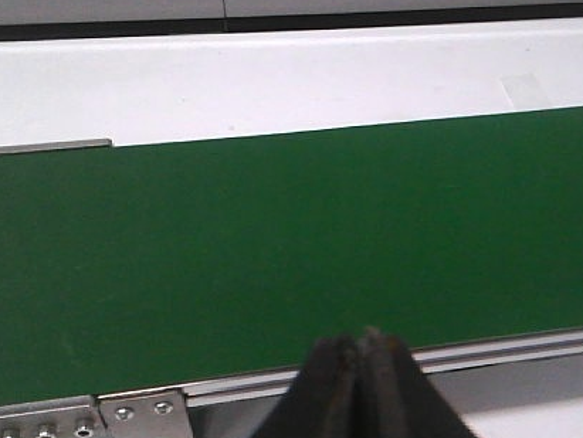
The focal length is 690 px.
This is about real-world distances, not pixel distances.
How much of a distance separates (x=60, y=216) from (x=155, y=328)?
0.086 meters

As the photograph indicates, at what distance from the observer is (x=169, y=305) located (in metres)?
0.319

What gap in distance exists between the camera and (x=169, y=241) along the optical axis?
0.344 metres

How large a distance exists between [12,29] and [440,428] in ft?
1.874

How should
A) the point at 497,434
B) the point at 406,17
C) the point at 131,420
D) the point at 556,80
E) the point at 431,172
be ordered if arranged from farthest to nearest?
the point at 406,17, the point at 556,80, the point at 431,172, the point at 497,434, the point at 131,420

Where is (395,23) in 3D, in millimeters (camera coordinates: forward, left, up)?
(593, -89, 168)

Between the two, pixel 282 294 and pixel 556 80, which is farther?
pixel 556 80

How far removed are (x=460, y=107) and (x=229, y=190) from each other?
0.231 meters

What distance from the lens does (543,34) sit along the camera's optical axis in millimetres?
579

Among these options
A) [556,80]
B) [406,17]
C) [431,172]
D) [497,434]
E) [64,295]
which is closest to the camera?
[64,295]

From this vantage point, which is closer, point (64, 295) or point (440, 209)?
point (64, 295)

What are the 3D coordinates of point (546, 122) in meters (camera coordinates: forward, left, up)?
(0.399, -0.150, 0.057)

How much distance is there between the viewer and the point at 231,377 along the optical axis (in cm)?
29.5

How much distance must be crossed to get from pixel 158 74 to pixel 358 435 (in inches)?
18.74

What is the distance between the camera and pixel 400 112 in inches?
20.27

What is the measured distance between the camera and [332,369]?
100mm

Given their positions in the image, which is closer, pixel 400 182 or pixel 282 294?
pixel 282 294

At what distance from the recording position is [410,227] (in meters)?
0.347

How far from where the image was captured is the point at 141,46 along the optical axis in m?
0.566

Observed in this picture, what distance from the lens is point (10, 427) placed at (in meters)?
0.288

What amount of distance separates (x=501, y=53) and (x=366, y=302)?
0.331 meters

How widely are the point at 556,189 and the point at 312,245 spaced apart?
0.137 metres

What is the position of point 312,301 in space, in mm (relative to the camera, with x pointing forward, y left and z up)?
(318, -10, -38)
